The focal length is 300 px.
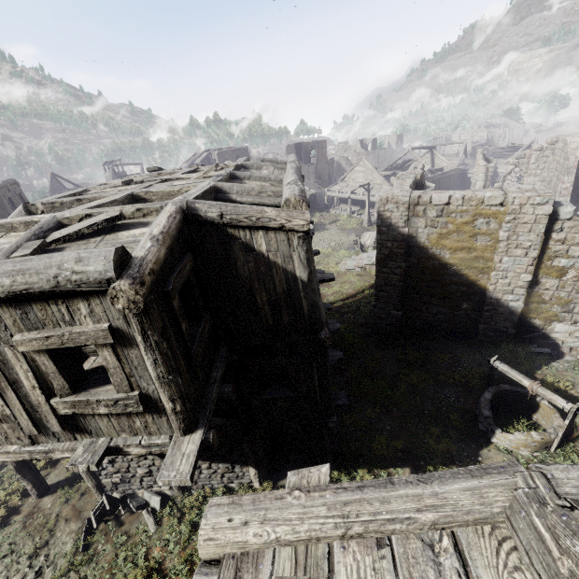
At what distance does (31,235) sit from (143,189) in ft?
11.4

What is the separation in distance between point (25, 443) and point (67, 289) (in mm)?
3215

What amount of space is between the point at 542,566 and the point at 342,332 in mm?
15631

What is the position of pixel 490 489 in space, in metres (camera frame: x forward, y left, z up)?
(2.00, -1.35, -1.34)

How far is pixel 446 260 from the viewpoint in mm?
13159

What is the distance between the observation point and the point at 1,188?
861 inches

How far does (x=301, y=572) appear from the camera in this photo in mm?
2039

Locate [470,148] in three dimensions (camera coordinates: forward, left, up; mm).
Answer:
(56818, -34150, 26799)

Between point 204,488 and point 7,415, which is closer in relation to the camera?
point 7,415

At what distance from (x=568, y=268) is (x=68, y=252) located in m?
15.5

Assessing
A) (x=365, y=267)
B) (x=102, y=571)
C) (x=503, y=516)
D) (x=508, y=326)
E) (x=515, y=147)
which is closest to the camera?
(x=503, y=516)

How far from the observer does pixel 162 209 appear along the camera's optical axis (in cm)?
527

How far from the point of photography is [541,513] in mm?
1791

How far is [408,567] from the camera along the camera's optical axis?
190cm

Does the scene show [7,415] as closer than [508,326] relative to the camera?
Yes

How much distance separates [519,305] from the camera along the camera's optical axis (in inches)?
491

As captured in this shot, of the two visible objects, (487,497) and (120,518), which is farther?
(120,518)

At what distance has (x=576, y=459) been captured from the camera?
7993 millimetres

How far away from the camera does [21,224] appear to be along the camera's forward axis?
5.49 m

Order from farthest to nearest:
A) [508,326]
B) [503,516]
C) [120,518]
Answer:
1. [508,326]
2. [120,518]
3. [503,516]

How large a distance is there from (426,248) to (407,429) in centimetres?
757

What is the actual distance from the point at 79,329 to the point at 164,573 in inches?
281

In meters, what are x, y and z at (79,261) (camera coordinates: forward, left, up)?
(3.56, 2.50, 0.33)
